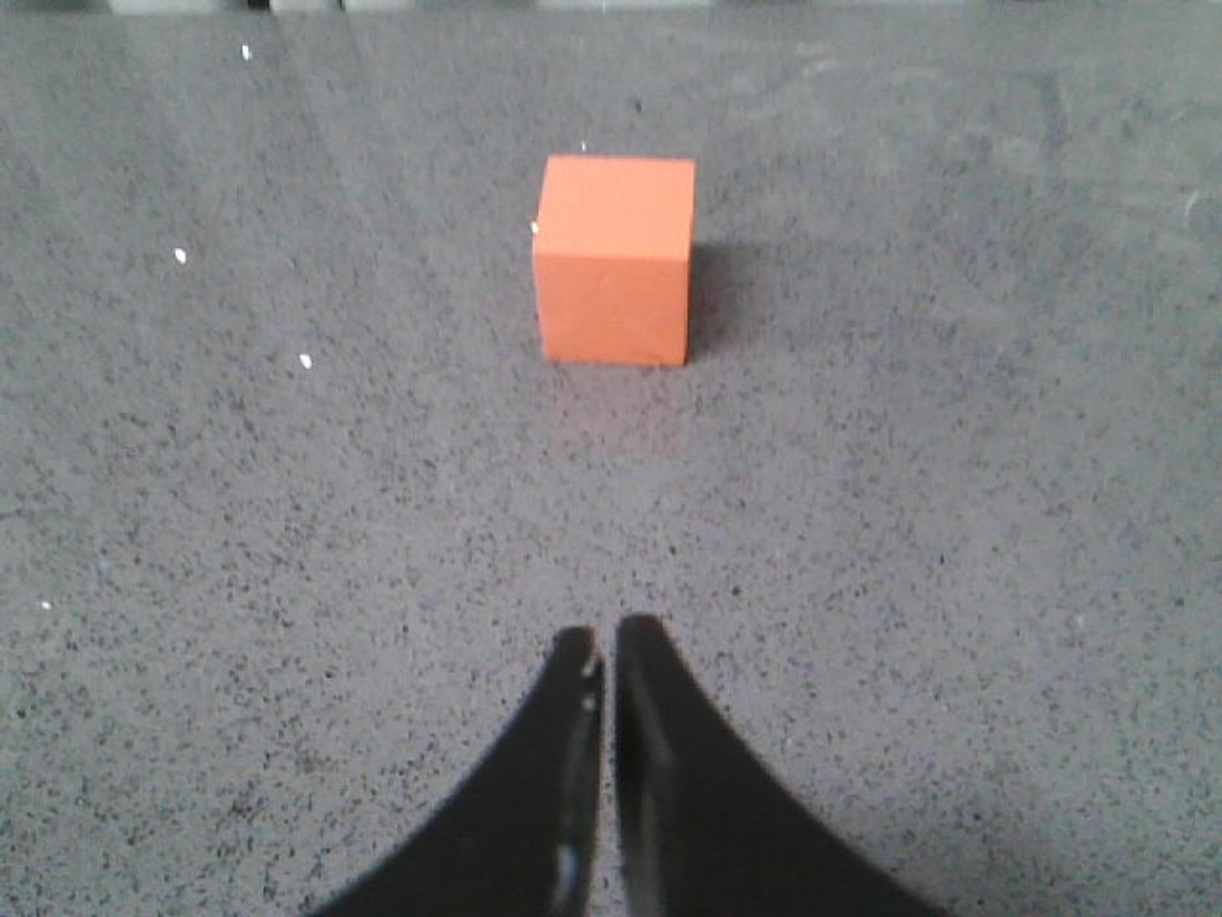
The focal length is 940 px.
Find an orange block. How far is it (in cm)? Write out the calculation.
Position in the image: (613, 228)
Edges: (608, 362), (616, 158)
Apparent span = sqrt((616 - 608)**2 + (362 - 158)**2) = 204 px
Actual span ~ 8.2 cm
Depth = focal length * actual span / apparent span = 940 * 8.2 / 204 = 37.8 cm
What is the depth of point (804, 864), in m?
0.067
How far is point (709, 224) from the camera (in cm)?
45.2
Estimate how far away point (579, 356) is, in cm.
39.2
